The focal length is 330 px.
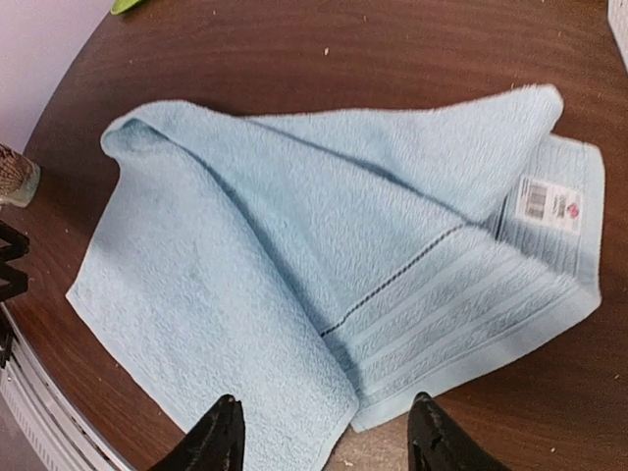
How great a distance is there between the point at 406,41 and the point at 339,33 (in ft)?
0.211

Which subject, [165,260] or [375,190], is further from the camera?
[165,260]

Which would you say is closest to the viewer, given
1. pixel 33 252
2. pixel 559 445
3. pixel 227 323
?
pixel 559 445

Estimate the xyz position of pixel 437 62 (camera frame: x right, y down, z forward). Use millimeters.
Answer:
(94, -136, 229)

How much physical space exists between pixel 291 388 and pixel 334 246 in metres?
0.090

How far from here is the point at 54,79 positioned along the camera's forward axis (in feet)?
1.638

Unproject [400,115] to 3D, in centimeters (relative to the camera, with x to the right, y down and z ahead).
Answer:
(5.3, -7.6, 20.1)

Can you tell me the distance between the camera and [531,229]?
0.581 feet

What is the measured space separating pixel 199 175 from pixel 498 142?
0.674 ft

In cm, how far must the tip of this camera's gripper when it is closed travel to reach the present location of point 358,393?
9.7

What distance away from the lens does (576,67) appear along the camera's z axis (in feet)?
0.625

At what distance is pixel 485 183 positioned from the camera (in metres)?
0.153

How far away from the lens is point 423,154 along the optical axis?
0.182 meters

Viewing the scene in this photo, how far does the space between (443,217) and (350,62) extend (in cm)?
17.0

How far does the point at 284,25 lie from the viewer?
294mm

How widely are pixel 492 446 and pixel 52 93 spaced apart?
83.6cm

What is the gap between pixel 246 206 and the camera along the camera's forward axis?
23.6 centimetres

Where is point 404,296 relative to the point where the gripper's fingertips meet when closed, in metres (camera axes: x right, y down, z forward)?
(0.044, -0.021, 0.079)

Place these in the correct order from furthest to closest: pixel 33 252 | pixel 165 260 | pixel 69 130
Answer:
pixel 69 130 → pixel 33 252 → pixel 165 260

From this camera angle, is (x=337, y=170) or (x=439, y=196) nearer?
(x=439, y=196)

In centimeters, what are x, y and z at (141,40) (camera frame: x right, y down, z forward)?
(-26.4, -28.7, 39.0)

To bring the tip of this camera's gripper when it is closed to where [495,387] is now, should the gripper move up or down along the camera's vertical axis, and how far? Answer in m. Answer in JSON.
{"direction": "down", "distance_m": 0.035}

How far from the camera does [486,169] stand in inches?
5.98

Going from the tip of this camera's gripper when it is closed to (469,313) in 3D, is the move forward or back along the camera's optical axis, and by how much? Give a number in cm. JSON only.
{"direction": "forward", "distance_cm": 5.7}

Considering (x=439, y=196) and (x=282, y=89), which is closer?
(x=439, y=196)

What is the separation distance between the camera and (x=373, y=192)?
17.8cm

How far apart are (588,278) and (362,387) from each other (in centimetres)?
15.0
